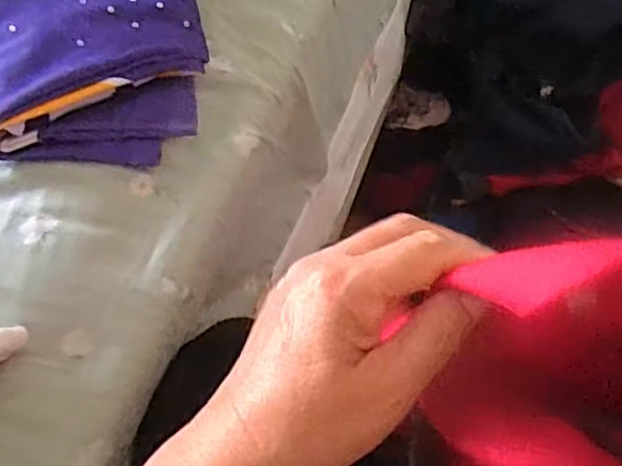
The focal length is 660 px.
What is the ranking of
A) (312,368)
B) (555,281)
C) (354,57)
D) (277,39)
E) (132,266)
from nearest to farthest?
(555,281) < (312,368) < (132,266) < (277,39) < (354,57)

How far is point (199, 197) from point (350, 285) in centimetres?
23.6

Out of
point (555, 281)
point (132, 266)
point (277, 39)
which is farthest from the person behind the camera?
point (277, 39)

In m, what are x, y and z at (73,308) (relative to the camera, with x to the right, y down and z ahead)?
(-0.141, 0.044, 0.408)

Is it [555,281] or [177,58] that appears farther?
[177,58]

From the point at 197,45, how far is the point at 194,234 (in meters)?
0.137

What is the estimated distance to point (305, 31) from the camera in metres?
0.517

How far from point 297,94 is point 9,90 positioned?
8.14 inches

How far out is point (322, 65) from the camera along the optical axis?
559mm

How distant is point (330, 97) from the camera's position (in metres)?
0.607

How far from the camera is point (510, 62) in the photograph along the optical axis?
77.5 centimetres

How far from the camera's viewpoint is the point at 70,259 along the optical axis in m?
0.420

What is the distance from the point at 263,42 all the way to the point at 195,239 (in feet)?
0.546

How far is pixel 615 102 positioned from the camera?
2.525 ft

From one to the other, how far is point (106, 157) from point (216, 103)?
8.4cm

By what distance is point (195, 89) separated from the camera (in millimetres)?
466

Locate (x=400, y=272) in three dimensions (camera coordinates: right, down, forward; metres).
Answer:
(0.034, 0.014, 0.248)

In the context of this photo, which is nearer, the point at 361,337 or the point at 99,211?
the point at 361,337

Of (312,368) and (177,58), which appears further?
(177,58)

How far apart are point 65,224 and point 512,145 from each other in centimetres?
57.6

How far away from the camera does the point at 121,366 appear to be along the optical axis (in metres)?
0.410

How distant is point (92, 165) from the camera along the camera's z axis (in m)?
0.447

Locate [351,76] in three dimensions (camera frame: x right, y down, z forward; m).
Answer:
(0.041, -0.159, 0.653)
